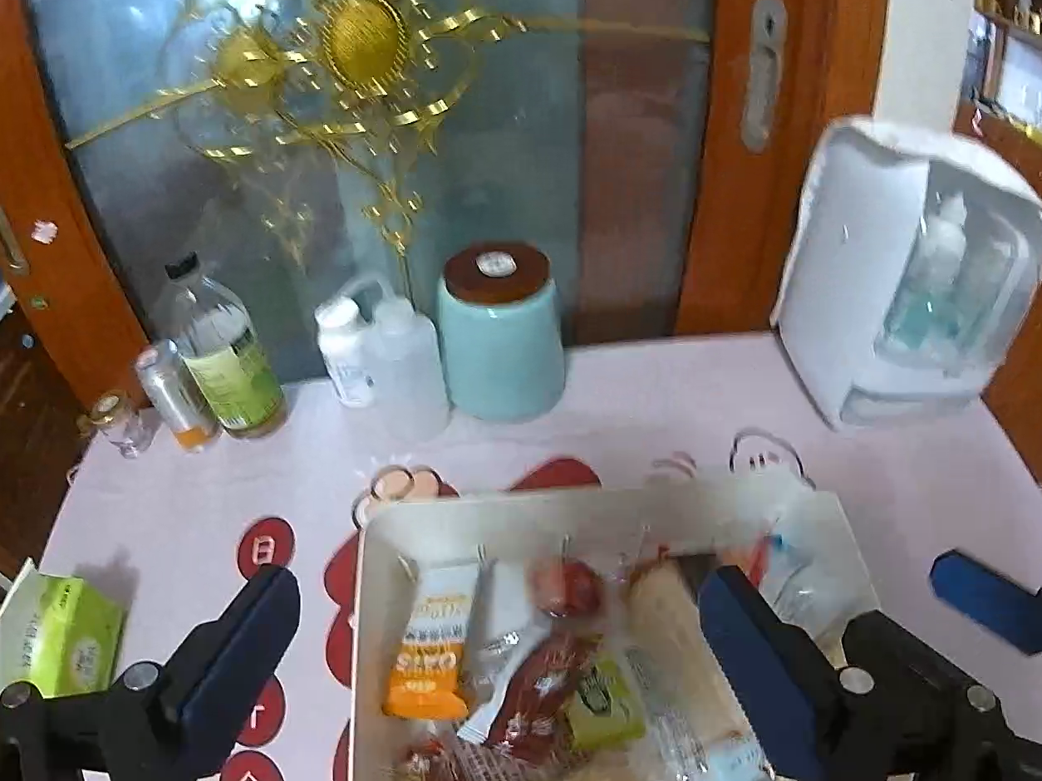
Input: Were the photo printed and hung upside down on a wall, which of the teal canister or the orange packet @ (x=425, y=678) would be seen nearer the floor?
Options: the teal canister | the orange packet
Output: the teal canister
Input: If paint floods the photo upward from the bottom, does the orange packet @ (x=425, y=678) stay clear of it longer than the teal canister?
Options: yes | no
Output: no
